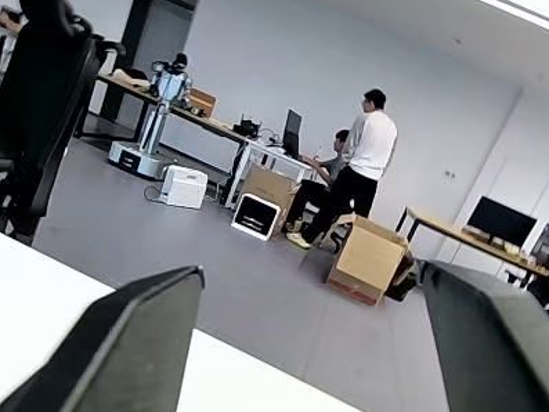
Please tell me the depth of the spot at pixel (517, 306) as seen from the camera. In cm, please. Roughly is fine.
6
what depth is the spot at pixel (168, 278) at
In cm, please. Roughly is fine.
9
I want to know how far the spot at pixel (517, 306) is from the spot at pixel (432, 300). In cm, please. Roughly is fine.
3
